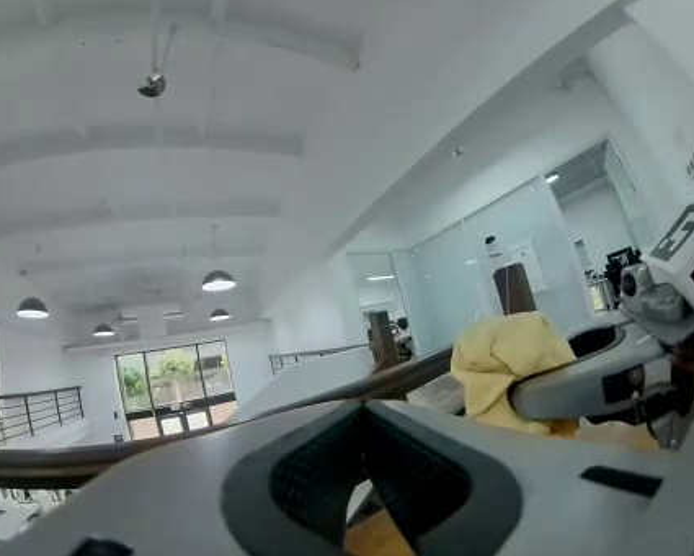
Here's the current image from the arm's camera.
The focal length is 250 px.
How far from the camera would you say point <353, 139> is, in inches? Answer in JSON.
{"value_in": 86.0}
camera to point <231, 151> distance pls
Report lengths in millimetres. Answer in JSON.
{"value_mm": 2745}
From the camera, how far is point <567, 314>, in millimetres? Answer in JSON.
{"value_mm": 2253}
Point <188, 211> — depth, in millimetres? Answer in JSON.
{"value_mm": 3403}
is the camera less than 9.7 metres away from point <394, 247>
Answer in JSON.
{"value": true}
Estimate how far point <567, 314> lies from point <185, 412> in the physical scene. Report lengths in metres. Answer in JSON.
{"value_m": 7.577}
